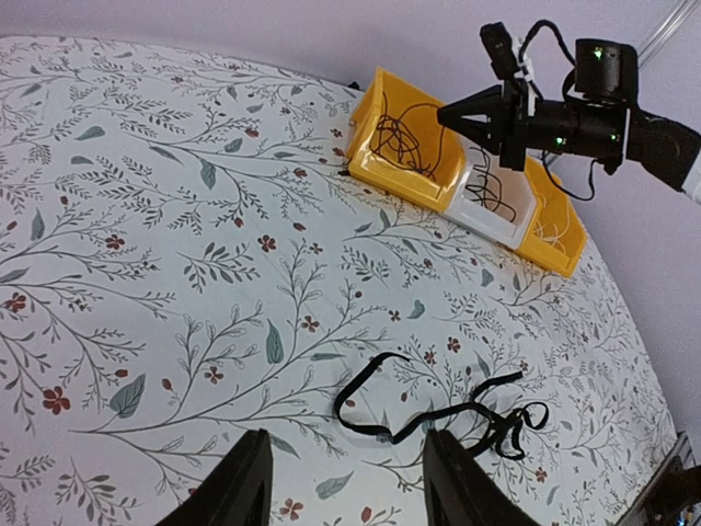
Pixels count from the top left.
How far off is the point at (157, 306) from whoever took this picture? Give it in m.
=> Maybe 0.240 m.
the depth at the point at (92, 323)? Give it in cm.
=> Roughly 21.0 cm from the viewpoint.
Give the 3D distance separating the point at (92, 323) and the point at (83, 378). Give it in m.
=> The distance is about 0.039 m.
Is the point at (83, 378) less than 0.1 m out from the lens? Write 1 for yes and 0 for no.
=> 0
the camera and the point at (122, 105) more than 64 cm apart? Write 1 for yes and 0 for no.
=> 0
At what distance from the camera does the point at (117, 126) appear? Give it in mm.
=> It's about 309 mm away.
